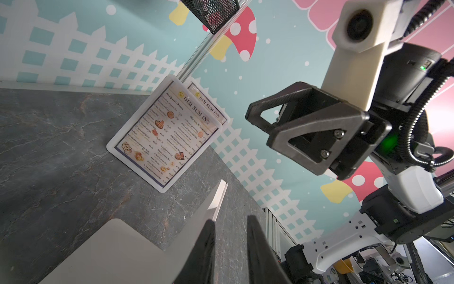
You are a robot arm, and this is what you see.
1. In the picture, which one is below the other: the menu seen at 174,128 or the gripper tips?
The gripper tips appear below the menu seen at 174,128 in the picture.
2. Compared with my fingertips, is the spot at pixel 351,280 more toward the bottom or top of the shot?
The spot at pixel 351,280 is closer to the bottom edge than the fingertips.
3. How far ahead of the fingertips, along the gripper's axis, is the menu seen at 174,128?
Approx. 27.9 centimeters.
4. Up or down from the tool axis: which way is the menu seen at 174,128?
Go down.
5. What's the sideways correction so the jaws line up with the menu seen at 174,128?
My estimate is 12.9 centimeters left.
